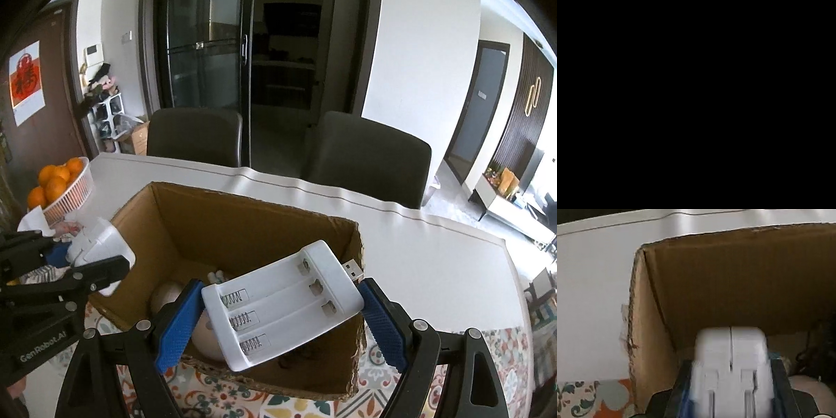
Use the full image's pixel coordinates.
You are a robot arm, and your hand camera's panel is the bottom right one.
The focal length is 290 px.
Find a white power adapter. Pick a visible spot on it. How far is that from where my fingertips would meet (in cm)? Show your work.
Where the fingertips would meet: at (731, 371), depth ≈ 13.1 cm
White power adapter: at (730, 390), depth ≈ 9.7 cm
Forward = object depth - fingertip depth = 9.7 - 13.1 = -3.4 cm
Right of the fingertips ≈ 0.0 cm
Down from the fingertips ≈ -0.2 cm
Distance = sqrt(forward^2 + right^2 + down^2) = sqrt((-3.4)^2 + 0.0^2 + (-0.2)^2) = 3.4 cm
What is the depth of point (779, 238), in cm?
20.5
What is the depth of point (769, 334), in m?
0.31
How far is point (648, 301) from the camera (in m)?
0.20
